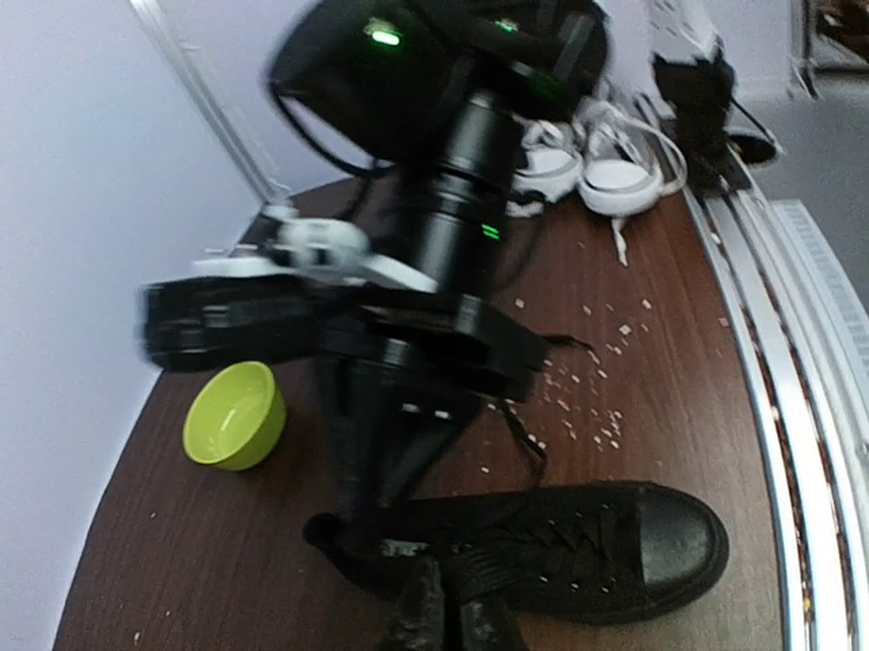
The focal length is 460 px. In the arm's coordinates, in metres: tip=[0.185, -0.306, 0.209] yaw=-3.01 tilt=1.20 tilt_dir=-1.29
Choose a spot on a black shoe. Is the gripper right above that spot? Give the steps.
Black shoe: at (611, 552)
Going straight down, the gripper lands at: (567, 637)
Gap right in the image ≈ 0.033 m
Gap up in the image ≈ 0.039 m
Image right, in the arm's axes = (cos(yaw), sin(yaw)) = (cos(-3.01), sin(-3.01)) = (-0.991, -0.131)
Image up, in the arm's axes = (-sin(yaw), cos(yaw)) = (0.131, -0.991)
Move = gap right · image right + gap up · image up = 0.033 · (-0.991, -0.131) + 0.039 · (0.131, -0.991) = (-0.028, -0.043) m
Goal = tip + move = (0.185, -0.306) + (-0.028, -0.043) = (0.157, -0.349) m
Distance to move = √((-0.028)² + (-0.043)²) = 0.051 m
Lined up (within 0.02 m)? 0.051 ≥ 0.02, so no
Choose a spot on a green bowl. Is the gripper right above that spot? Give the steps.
Green bowl: at (234, 426)
Going straight down, the gripper lands at: (567, 637)
Gap right in the image ≈ -0.302 m
Gap up in the image ≈ 0.199 m
Image right, in the arm's axes = (cos(yaw), sin(yaw)) = (cos(-3.01), sin(-3.01)) = (-0.991, -0.131)
Image up, in the arm's axes = (-sin(yaw), cos(yaw)) = (0.131, -0.991)
Move = gap right · image right + gap up · image up = -0.302 · (-0.991, -0.131) + 0.199 · (0.131, -0.991) = (0.325, -0.158) m
Goal = tip + move = (0.185, -0.306) + (0.325, -0.158) = (0.510, -0.464) m
Distance to move = √(0.325² + (-0.158)²) = 0.361 m
Lined up (within 0.02 m)? 0.361 ≥ 0.02, so no
